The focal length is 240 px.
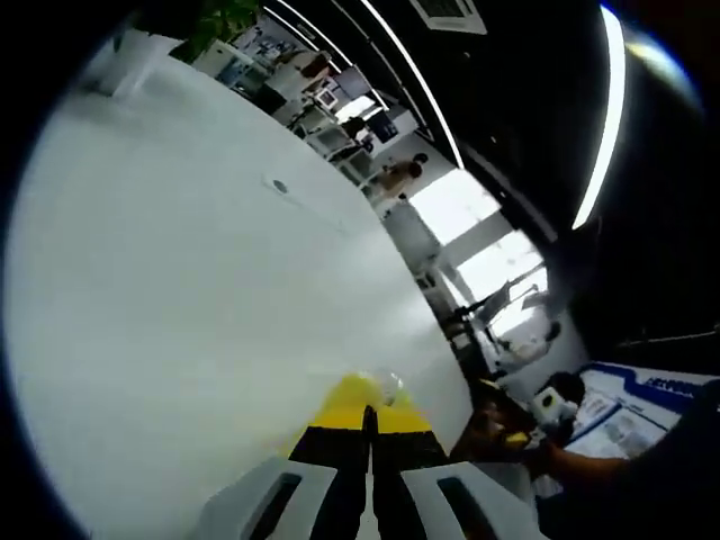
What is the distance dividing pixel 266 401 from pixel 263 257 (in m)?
0.178

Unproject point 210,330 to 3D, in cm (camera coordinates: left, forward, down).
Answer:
(13.8, 17.0, 3.2)

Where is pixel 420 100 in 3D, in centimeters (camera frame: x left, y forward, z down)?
(-108.5, 399.5, -433.5)

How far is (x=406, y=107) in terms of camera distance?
4.815 metres

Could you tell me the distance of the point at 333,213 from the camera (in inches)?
23.40

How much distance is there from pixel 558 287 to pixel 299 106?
3322 mm

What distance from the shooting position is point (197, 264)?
18.5 cm

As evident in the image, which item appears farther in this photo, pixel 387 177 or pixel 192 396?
pixel 387 177

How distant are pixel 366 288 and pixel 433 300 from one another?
6.107 feet

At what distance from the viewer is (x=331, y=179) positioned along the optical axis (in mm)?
787

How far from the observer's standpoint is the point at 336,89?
7.379 feet

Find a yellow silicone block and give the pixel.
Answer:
(358, 394)

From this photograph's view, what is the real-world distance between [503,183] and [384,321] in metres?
4.424

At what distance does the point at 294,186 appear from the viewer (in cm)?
47.9

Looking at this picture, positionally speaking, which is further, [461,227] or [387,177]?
[461,227]

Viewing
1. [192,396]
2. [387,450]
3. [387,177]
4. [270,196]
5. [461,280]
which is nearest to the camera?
[387,450]

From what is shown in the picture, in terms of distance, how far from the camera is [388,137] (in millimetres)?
3123

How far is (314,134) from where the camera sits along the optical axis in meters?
2.041
